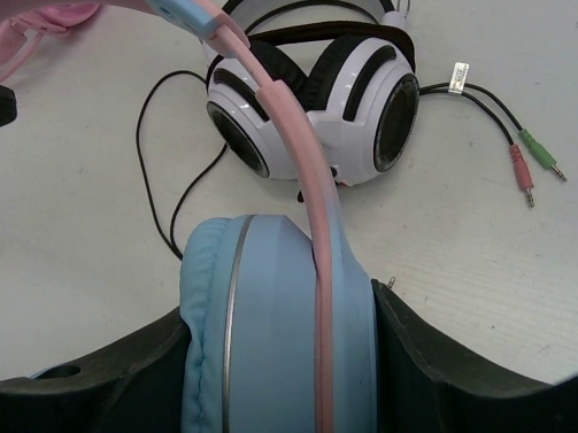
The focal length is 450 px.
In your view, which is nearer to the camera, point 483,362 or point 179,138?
point 483,362

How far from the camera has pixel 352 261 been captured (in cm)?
12.0

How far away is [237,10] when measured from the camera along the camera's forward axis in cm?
39.0

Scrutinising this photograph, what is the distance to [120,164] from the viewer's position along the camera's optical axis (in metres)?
0.420

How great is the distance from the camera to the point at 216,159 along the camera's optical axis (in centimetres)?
39.0

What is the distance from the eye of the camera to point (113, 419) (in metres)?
0.062

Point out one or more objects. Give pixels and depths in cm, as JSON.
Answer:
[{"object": "blue ear cup", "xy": [278, 395], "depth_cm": 9.5}]

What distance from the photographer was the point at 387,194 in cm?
33.9

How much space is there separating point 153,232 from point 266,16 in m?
0.215

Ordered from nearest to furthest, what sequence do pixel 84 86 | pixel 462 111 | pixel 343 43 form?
1. pixel 343 43
2. pixel 462 111
3. pixel 84 86

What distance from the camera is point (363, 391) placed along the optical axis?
10.3cm

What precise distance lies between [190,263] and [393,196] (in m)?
0.246

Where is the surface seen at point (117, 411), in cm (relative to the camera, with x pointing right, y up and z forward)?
(-2.4, -2.8, 6.4)

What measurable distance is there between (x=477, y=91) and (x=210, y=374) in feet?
1.064

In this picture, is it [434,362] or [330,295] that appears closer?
[434,362]

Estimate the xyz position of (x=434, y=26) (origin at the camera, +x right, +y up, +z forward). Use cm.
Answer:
(12.1, 15.6, 37.1)

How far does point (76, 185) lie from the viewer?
428mm

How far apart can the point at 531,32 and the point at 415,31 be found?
9.0cm
